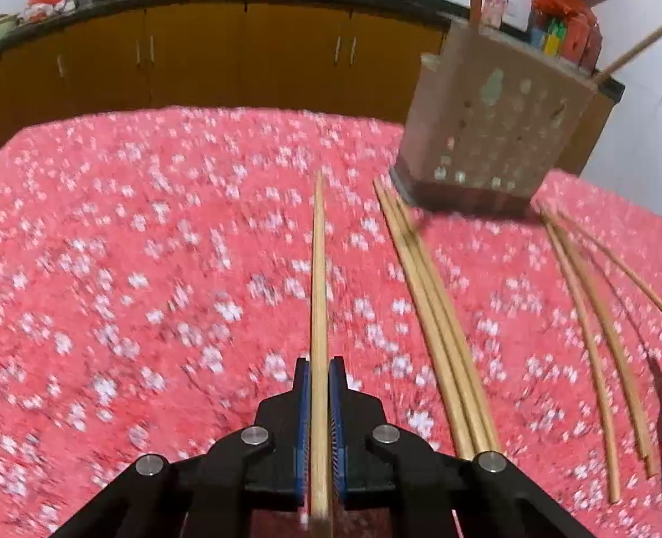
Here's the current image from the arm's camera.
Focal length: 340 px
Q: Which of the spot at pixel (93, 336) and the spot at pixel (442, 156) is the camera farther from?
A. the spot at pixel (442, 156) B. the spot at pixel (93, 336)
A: A
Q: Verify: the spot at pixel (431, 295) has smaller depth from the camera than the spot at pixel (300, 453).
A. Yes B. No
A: B
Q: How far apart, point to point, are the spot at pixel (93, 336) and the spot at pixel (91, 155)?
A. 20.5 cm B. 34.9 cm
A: A
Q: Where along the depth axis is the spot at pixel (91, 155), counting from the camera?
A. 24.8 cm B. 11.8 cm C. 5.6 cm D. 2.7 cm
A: A
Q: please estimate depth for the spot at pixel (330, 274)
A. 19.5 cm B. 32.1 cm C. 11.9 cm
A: A
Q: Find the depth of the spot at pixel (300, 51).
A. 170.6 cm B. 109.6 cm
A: B
